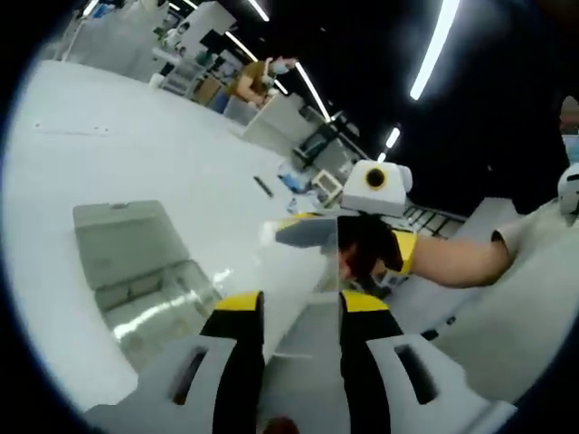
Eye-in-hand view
Query: Check which of pixel (173, 103) and pixel (218, 199) is farther from the camera.
Result: pixel (173, 103)
Query: Which is more close to camera, pixel (204, 276) or pixel (277, 142)?
Result: pixel (204, 276)
Query: So how far away from us is pixel (209, 92) in this picture?
Result: about 3.23 metres
Query: What's the distance from my viewpoint to pixel (416, 304)?
Result: about 1.75 metres
Query: Find the depth of pixel (418, 294).
Result: about 1.85 metres
